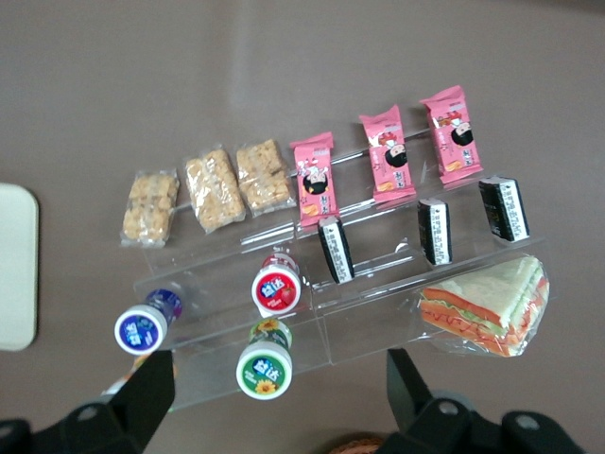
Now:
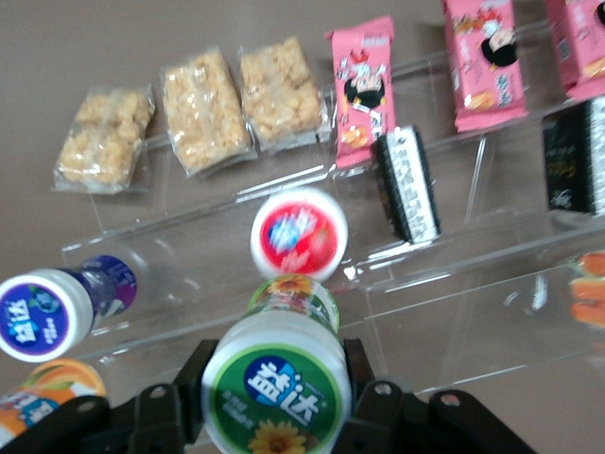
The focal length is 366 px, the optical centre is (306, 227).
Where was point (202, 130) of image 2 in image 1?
[214, 203]
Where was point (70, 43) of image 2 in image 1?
[118, 140]
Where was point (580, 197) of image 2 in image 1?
[429, 254]
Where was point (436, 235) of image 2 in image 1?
[351, 278]
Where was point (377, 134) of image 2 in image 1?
[324, 208]
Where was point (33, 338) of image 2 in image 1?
[140, 342]
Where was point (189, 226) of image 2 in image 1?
[206, 260]
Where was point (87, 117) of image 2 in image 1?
[137, 195]
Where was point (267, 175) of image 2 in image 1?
[256, 225]
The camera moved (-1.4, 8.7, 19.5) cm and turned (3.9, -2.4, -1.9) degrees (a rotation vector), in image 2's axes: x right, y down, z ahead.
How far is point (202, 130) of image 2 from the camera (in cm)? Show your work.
Match in image 1: (214, 203)
Lens distortion: small
Corrected for the turn = (214, 203) rotated by (-3.9, 2.4, 1.9) degrees = (231, 225)
Parallax in y = 225 - 130 = 95 px
Pixels from centre = 225 - 227 = -2 px
Depth = (focal length * move down - pixels from centre * move ahead) / parallax = (366 * 8.7 - (-2) * 19.5) / 95 = (3184.2 - (-39)) / 95 = 3223.2 / 95 = 33.9 cm
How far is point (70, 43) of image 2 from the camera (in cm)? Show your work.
Match in image 1: (118, 140)
Lens distortion: small
Corrected for the turn = (118, 140) rotated by (-3.9, 2.4, 1.9) degrees = (142, 162)
Parallax in y = 162 - 43 = 119 px
Pixels from centre = 162 - 227 = -65 px
Depth = (focal length * move down - pixels from centre * move ahead) / parallax = (366 * 8.7 - (-65) * 19.5) / 119 = (3184.2 - (-1267.5)) / 119 = 4451.7 / 119 = 37.4 cm
